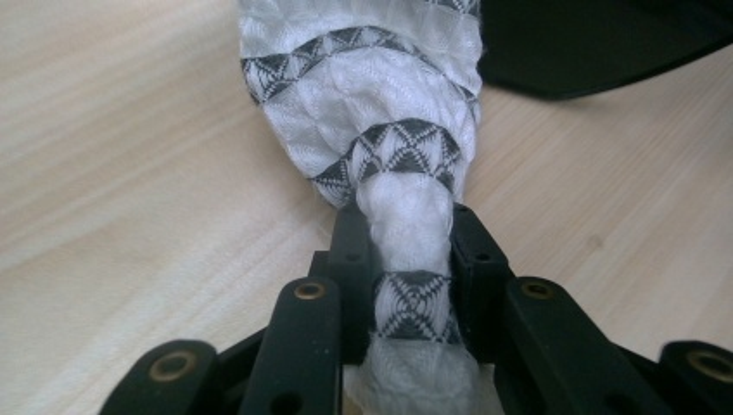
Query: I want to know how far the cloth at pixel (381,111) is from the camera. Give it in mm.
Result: 79 mm
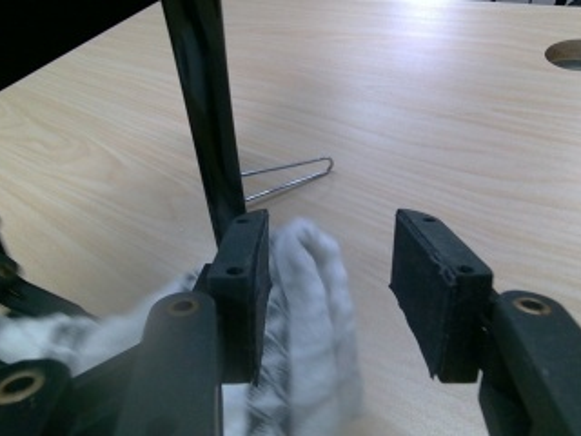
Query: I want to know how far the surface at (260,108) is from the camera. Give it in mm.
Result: 335 mm
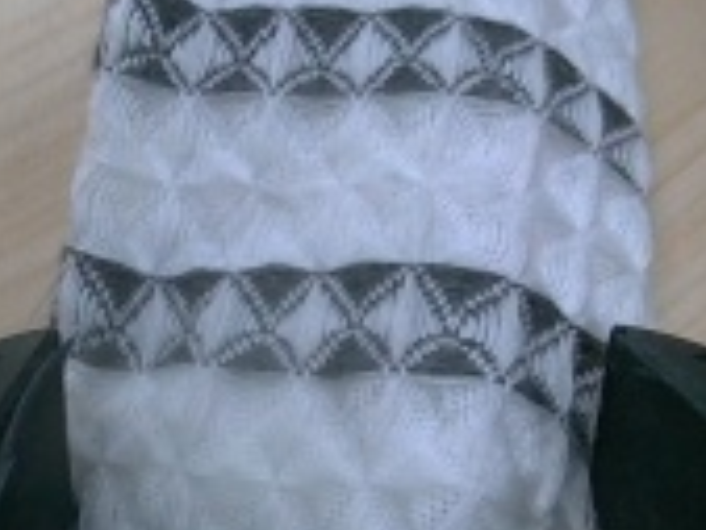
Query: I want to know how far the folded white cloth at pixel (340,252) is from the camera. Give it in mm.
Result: 104 mm
